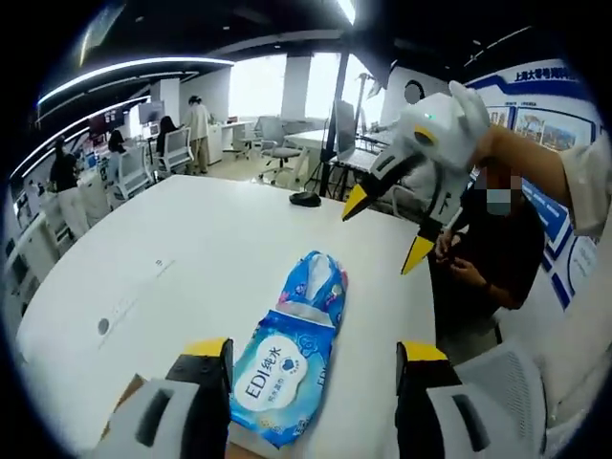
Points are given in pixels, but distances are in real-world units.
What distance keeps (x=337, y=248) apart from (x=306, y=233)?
0.289 feet

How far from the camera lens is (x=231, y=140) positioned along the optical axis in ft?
11.71

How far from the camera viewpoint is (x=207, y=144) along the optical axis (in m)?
2.70

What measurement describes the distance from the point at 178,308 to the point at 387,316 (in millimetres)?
381

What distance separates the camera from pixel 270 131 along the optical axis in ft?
8.50

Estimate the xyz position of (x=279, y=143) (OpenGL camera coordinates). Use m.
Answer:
(-0.501, 1.490, -2.539)

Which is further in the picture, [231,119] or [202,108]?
[231,119]

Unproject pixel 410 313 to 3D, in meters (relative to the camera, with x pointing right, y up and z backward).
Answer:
(0.182, -0.122, -0.341)

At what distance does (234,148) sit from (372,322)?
4.33 meters

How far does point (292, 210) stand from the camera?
0.59m

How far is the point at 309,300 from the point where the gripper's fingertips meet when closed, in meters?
0.17

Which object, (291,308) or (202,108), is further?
(202,108)

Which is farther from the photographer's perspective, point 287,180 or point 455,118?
point 287,180

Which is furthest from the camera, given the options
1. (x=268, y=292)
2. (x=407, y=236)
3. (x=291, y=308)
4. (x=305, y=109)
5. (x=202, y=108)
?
(x=305, y=109)

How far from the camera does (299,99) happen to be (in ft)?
10.79

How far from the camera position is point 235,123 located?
10.887 feet

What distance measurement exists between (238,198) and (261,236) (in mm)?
243

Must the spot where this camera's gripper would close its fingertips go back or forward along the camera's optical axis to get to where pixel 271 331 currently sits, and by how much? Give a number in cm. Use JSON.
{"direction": "forward", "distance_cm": 13.2}

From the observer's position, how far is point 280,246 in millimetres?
456

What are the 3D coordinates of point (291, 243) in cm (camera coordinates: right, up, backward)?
(-5.6, 1.4, -46.9)

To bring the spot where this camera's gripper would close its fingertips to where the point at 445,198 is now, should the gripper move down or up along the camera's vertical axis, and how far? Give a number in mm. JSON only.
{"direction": "up", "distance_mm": 103}

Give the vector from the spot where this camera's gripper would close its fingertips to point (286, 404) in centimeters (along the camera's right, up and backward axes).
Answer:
(-3.0, -12.5, -5.2)

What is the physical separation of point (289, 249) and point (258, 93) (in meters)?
4.55

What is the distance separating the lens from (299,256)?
43.6 centimetres

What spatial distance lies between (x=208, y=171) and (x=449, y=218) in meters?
3.75

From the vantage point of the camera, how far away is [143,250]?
1.279 feet

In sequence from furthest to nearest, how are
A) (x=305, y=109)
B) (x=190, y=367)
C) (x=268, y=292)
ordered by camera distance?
(x=305, y=109) → (x=268, y=292) → (x=190, y=367)
